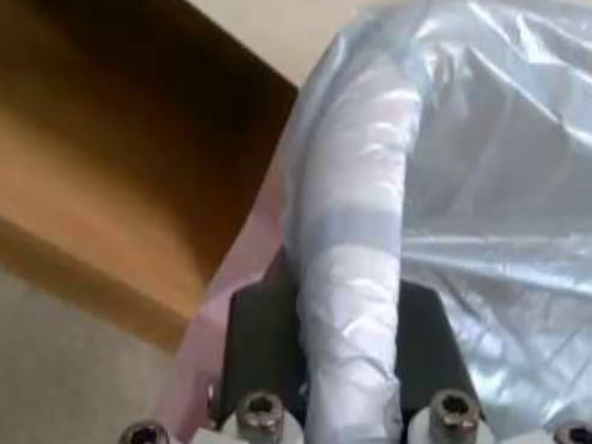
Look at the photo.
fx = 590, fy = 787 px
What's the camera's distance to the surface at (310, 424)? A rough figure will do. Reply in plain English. Roughly 10 cm from the viewpoint.
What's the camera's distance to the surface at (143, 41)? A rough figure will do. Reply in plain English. Roughly 63 cm from the viewpoint.
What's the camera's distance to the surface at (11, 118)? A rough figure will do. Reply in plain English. Roughly 48 cm from the viewpoint.
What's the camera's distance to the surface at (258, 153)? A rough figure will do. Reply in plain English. Roughly 61 cm from the viewpoint.
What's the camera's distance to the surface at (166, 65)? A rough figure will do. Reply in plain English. Roughly 64 cm from the viewpoint.
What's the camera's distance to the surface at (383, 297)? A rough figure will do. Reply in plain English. Roughly 11 cm from the viewpoint.
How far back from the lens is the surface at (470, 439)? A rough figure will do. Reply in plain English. 9 cm or so.
